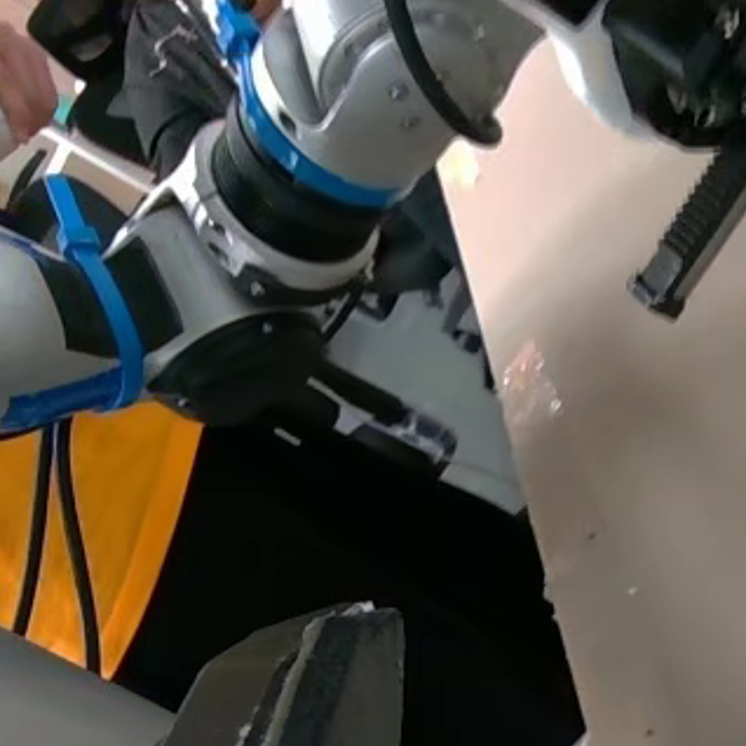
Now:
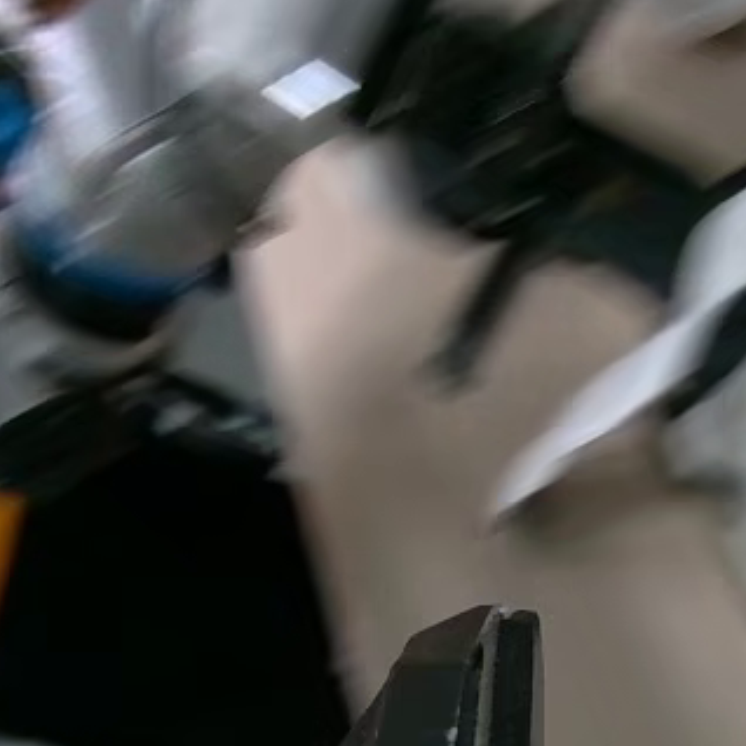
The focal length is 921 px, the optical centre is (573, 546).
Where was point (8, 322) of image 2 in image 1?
[221, 227]
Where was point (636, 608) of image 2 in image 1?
out of view
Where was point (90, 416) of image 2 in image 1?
[282, 345]
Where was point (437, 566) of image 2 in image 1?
[640, 503]
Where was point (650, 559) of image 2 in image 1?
out of view
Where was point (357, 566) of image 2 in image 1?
[546, 509]
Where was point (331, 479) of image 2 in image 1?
[520, 424]
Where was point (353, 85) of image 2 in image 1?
out of view
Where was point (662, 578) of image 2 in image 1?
out of view
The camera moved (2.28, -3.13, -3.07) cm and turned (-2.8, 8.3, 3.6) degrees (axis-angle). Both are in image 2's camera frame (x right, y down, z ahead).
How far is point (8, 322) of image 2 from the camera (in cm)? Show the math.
Same point in image 1: (221, 227)
Lens distortion: too large to triangulate
Depth by eye ≈ 29.8 cm
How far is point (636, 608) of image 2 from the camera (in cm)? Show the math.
Same point in image 1: out of view, so can't triangulate
Depth by eye ≈ 23.5 cm
